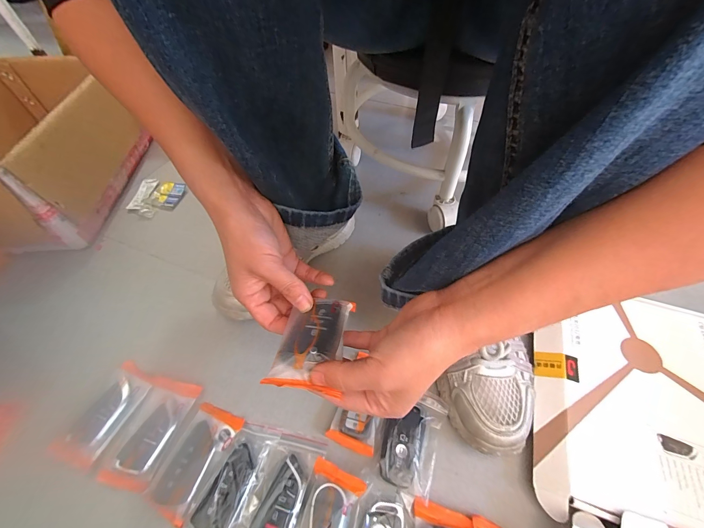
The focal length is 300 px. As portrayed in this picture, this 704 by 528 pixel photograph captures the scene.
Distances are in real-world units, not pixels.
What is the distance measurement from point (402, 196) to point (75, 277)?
0.538m

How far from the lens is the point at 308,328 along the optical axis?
0.240 metres

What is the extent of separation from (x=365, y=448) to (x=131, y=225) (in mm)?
505

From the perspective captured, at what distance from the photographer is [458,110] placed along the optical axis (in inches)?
15.35

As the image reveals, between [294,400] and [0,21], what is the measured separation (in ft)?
5.391

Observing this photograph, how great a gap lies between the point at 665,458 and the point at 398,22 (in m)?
0.500

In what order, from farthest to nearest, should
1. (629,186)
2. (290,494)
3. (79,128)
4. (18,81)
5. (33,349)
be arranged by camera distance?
(18,81)
(79,128)
(33,349)
(290,494)
(629,186)

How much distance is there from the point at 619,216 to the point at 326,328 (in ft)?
0.655

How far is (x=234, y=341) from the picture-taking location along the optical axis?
392mm

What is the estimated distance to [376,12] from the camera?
0.273 meters

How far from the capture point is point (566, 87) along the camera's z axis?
138 millimetres

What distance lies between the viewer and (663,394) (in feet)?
1.069

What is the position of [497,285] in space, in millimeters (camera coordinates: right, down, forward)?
(90, 13, 187)

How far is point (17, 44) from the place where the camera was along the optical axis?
3.497 ft

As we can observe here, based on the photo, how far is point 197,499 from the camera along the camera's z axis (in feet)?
0.947

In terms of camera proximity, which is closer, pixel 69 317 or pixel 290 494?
pixel 290 494

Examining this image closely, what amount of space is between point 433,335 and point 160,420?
32.0 cm

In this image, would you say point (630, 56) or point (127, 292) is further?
point (127, 292)

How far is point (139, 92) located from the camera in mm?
228

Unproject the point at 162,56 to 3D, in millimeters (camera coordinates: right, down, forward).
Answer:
(-105, -115, 168)

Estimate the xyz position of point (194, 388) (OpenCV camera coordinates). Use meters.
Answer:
(-0.183, 0.145, 0.354)

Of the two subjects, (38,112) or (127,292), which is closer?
(127,292)

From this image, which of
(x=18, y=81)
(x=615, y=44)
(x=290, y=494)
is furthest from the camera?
(x=18, y=81)
